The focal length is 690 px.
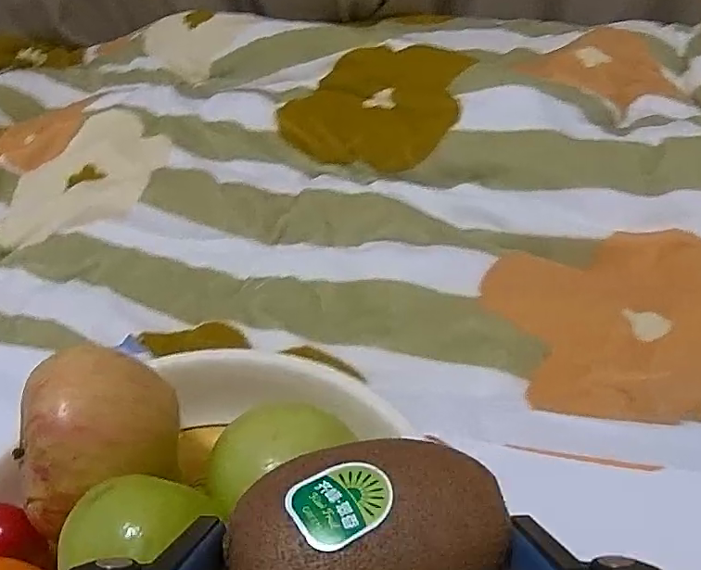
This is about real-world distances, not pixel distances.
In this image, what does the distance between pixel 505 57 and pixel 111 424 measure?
92.2 centimetres

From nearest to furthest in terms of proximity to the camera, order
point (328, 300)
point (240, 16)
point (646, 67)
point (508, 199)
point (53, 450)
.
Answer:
point (53, 450), point (328, 300), point (508, 199), point (646, 67), point (240, 16)

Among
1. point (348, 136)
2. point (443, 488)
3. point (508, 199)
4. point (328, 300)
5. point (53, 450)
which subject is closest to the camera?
point (443, 488)

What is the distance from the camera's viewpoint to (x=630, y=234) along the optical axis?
0.623m

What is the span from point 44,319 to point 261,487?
650mm

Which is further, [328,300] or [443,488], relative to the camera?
[328,300]

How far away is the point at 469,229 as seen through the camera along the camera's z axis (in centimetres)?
67.9

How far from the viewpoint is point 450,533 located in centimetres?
11.8

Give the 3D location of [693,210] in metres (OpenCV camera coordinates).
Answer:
(0.335, -0.080, 0.620)

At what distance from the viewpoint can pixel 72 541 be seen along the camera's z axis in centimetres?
17.9

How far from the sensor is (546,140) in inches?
27.62

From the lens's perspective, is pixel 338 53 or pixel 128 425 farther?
pixel 338 53

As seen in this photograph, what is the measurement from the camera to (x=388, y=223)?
70.3cm

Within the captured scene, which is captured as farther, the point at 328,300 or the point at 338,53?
the point at 338,53

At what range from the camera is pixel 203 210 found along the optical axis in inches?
30.43

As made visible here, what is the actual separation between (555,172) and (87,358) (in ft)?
1.840

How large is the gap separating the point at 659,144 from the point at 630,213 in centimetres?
10.6

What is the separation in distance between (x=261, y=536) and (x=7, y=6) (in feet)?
5.519

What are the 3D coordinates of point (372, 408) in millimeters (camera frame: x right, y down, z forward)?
(8, 44, 247)

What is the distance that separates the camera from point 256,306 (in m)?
0.664

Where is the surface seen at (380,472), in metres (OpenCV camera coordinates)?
(0.006, 0.035, 0.125)

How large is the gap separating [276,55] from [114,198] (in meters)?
0.384

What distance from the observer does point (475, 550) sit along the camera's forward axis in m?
0.119
